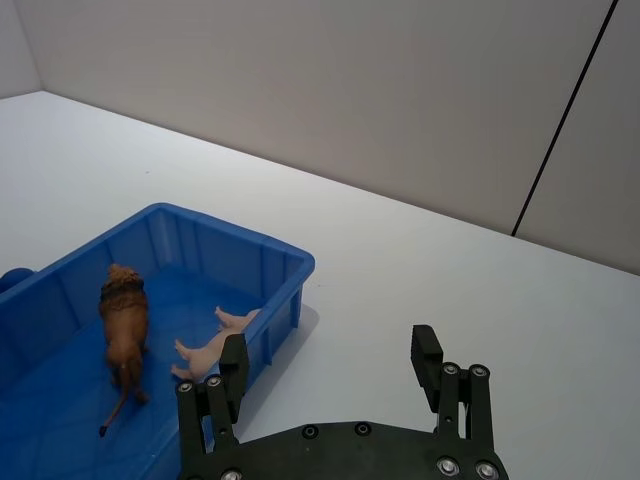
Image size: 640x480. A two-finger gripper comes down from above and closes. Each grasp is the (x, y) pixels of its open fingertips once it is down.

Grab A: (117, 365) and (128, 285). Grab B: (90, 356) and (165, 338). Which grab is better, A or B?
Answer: B

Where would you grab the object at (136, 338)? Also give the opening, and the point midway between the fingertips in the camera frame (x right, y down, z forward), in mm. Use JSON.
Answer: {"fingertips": [[90, 351], [162, 340]], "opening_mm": 51, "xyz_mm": [-144, 80, 296]}

